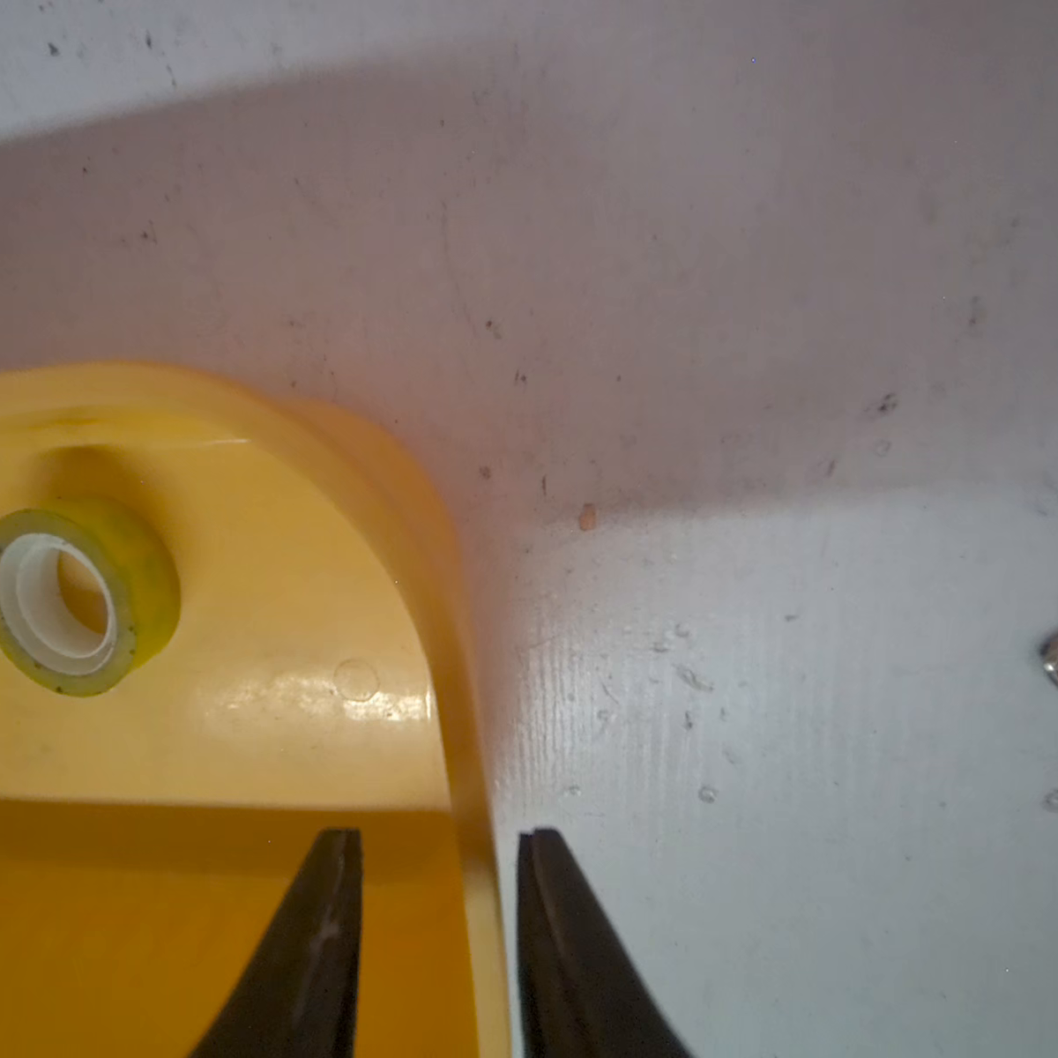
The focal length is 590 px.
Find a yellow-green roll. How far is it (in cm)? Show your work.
Position in the image: (76, 659)
Opposite edges: (56, 501), (109, 689)
Size in the image = sqrt((109 - 56)^2 + (689 - 501)^2) = 195 px
Actual size: about 4.6 cm
Distance = focal length * actual size / size in the image = 590 * 4.6 / 195 = 13.9 cm
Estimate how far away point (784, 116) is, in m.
0.115
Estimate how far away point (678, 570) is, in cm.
14.2
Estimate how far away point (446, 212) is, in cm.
13.0
